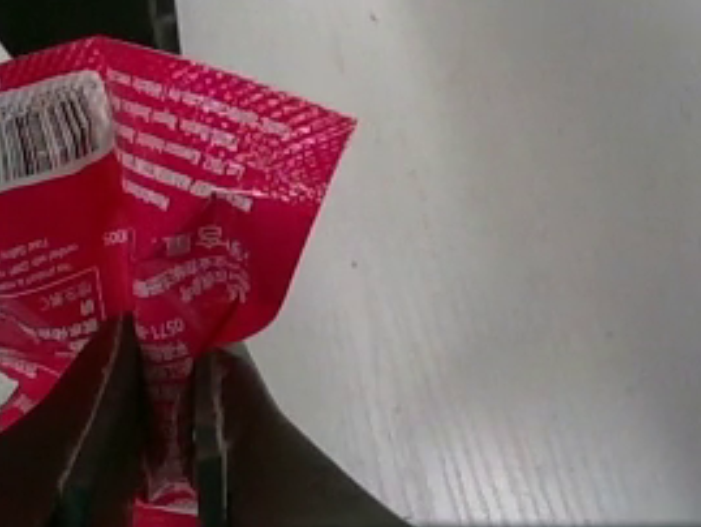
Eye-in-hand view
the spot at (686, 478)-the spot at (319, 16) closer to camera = The spot at (686, 478).
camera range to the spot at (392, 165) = 29.3 cm.
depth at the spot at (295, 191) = 12.1 cm.
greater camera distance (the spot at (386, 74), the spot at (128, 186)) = The spot at (386, 74).
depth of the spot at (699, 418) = 25.6 cm.
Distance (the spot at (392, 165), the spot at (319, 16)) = 5.3 cm.
